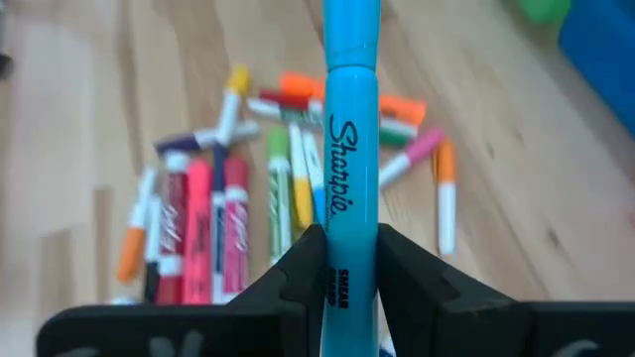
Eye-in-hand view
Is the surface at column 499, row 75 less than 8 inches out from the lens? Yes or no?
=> no
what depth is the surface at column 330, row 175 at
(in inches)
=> It's about 4 inches away.
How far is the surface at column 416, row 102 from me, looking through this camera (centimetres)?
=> Approximately 27 centimetres.
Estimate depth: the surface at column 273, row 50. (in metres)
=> The depth is 0.31 metres.
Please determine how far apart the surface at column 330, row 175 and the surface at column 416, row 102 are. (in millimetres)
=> Around 207 millimetres, point to point.
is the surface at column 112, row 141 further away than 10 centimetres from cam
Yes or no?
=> yes
